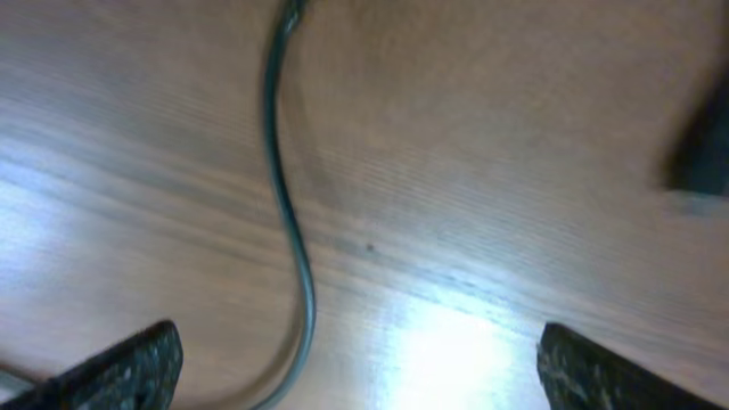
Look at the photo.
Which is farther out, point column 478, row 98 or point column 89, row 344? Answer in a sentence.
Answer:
In this photo, of point column 478, row 98 and point column 89, row 344, the more distant one is point column 89, row 344.
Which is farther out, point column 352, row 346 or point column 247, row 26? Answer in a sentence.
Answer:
In this photo, of point column 352, row 346 and point column 247, row 26, the more distant one is point column 352, row 346.
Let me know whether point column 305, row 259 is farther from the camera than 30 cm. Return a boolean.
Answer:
false
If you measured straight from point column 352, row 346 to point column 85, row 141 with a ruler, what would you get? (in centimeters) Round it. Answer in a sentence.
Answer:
The segment joining point column 352, row 346 and point column 85, row 141 has a length of 16 cm.
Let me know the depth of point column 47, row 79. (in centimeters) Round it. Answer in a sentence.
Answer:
Point column 47, row 79 appears at a camera distance of 15 cm.
